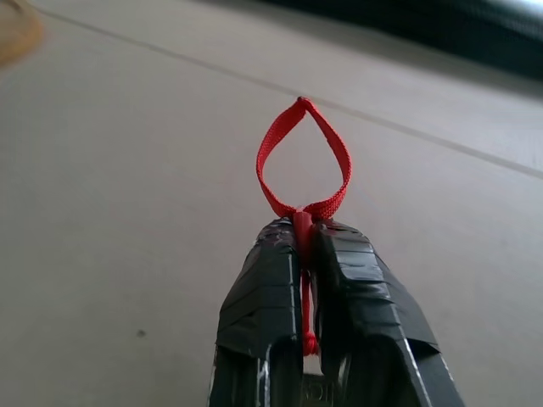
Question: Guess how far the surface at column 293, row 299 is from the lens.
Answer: 6.0 cm

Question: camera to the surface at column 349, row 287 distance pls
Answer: 6.2 cm

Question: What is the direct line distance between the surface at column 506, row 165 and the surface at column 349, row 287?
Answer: 25.4 cm

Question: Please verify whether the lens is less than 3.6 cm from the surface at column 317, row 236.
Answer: no

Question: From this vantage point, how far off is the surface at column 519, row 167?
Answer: 25.0 cm

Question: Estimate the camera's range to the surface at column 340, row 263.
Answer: 6.6 cm

